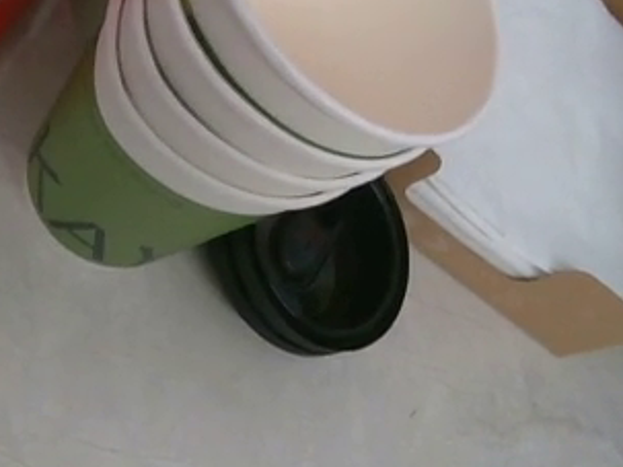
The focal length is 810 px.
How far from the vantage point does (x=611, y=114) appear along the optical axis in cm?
47.3

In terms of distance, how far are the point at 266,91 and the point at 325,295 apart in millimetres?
177

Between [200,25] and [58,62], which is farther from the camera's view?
[58,62]

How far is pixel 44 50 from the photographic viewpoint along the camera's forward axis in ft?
1.012

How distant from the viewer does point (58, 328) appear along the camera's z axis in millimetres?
277

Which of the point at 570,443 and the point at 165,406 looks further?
the point at 570,443

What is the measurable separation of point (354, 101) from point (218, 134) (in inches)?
2.67

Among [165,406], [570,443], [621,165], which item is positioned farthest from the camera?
[621,165]

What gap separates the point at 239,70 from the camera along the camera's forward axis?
0.169m

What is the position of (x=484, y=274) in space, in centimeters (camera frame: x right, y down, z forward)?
(8.1, 2.0, 40.6)

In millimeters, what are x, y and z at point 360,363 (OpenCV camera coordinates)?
(20, 56, 361)

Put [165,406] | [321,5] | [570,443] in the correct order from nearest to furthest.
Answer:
[321,5], [165,406], [570,443]

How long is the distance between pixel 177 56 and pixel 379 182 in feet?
0.605

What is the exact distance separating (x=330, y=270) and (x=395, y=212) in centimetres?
3.8

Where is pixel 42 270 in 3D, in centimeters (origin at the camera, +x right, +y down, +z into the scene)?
(-9.7, 1.3, 28.0)

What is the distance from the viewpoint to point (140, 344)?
0.296m

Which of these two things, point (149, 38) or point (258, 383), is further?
point (258, 383)

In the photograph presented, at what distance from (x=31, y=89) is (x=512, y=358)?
0.879 ft

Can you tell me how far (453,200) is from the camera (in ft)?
1.207

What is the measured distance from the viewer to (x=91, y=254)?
26.9 centimetres

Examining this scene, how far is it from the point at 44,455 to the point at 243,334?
97 millimetres

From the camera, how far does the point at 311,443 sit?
1.086 ft

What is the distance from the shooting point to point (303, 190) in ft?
0.671
